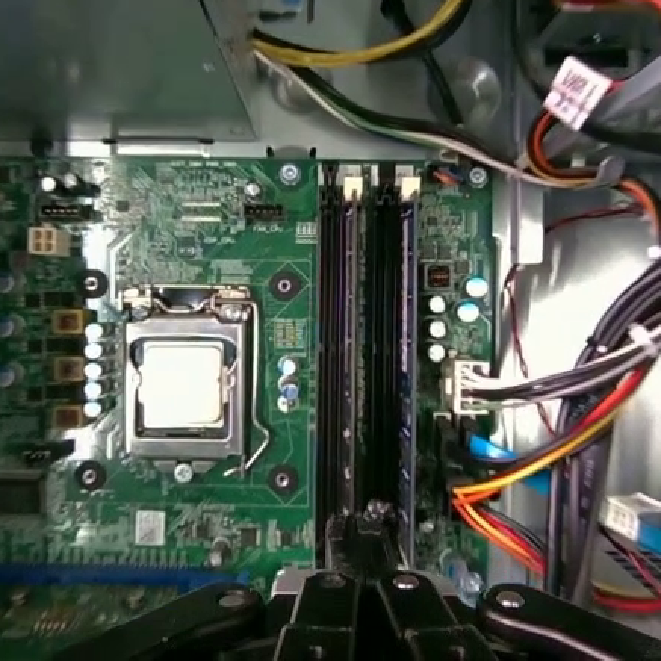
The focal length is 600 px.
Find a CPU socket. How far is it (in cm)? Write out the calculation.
Location: (189, 335)
Opposite edges: (189, 286), (189, 460)
Size in pixels = 460 - 286 = 174 px
Physical size ≈ 6.6 cm
Distance from the camera = focal length * physical size / size in pixels = 600 * 6.6 / 174 = 22.8 cm
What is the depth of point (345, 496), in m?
0.228
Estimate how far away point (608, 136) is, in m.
0.169
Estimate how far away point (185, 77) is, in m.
0.176
